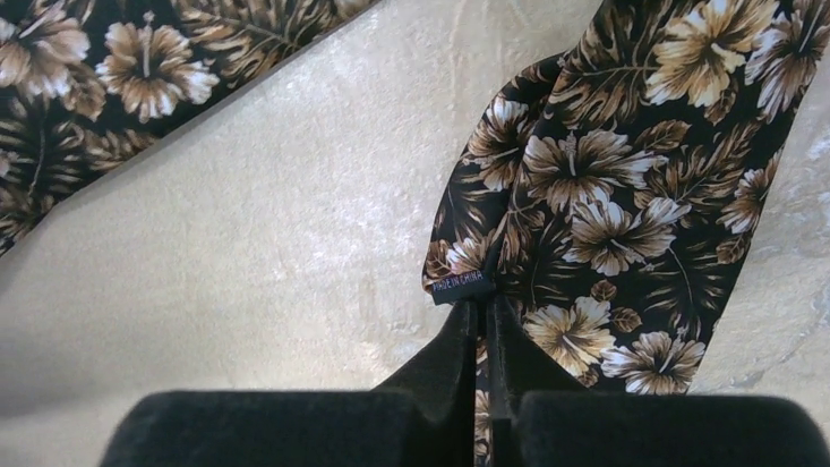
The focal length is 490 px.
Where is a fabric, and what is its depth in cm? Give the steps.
Location: (614, 173)
Edges: (496, 96), (763, 199)
Apparent size = sqrt((763 - 496)**2 + (199 - 96)**2) = 286 px
Physical size ~ 7.3 cm
Distance from the camera = focal length * physical size / apparent size = 490 * 7.3 / 286 = 12.5 cm
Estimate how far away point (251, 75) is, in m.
0.123
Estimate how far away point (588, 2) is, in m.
0.112
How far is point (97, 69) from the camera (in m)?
0.119
